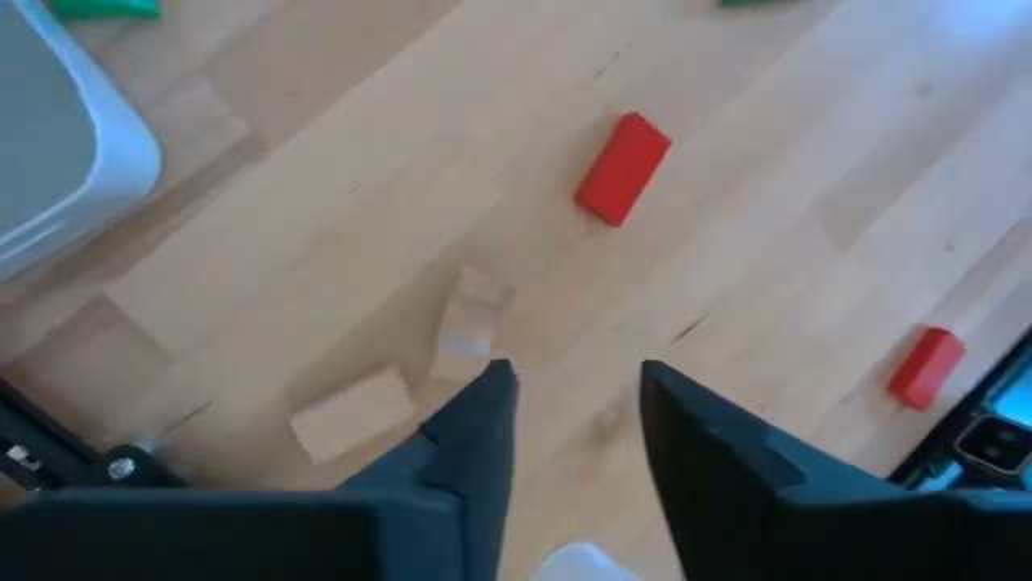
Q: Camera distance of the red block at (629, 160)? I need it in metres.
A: That's 0.308 metres.
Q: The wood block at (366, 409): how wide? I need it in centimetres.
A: Close to 3.3 centimetres.
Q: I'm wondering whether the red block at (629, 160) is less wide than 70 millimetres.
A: yep
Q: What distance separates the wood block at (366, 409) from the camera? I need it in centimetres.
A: 29.0 centimetres.
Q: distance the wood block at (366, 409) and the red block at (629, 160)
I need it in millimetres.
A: About 208 millimetres apart.
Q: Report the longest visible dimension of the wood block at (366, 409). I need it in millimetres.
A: About 61 millimetres.
